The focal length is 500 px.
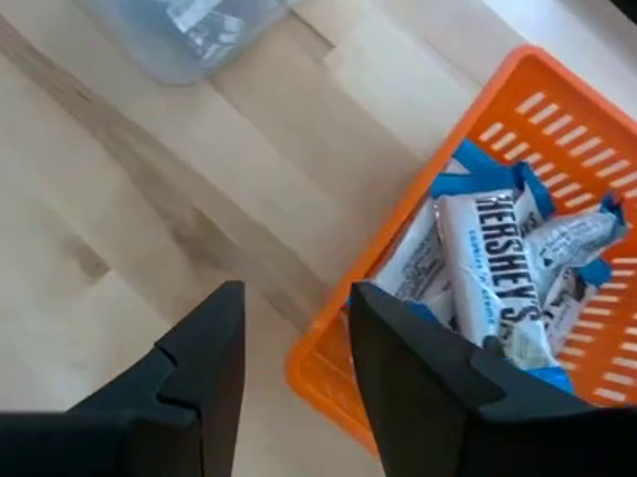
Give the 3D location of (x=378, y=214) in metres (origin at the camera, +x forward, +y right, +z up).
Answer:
(0.232, 0.026, 0.011)

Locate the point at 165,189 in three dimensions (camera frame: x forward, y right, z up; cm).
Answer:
(21.4, -6.7, 2.1)

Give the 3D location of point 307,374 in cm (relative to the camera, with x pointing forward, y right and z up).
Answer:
(16.7, -0.4, -4.4)

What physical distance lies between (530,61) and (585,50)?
0.323ft

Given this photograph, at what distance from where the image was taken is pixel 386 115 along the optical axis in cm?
24.0

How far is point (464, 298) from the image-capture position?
0.646ft

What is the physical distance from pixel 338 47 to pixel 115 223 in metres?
0.13

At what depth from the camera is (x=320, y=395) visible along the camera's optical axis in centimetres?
16.0

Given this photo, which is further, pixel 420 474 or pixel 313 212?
pixel 313 212

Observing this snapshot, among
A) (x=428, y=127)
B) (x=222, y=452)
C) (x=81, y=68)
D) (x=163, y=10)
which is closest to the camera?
(x=222, y=452)

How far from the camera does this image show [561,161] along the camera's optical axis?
22.5 cm

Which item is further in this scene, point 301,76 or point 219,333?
point 301,76

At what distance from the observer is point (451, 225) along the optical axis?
8.05 inches

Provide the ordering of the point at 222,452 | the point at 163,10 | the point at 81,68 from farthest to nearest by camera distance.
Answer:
the point at 81,68
the point at 163,10
the point at 222,452

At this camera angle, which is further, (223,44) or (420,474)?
(223,44)

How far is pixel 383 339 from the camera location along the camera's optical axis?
0.09m

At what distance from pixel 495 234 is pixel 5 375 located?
0.20 metres

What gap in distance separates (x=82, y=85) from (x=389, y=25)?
0.485ft

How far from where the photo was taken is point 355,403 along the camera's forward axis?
194mm

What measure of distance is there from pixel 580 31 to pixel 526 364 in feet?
0.60

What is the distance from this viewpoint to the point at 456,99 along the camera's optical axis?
0.816 ft

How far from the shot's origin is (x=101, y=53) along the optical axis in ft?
0.71

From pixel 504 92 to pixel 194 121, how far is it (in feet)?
0.43
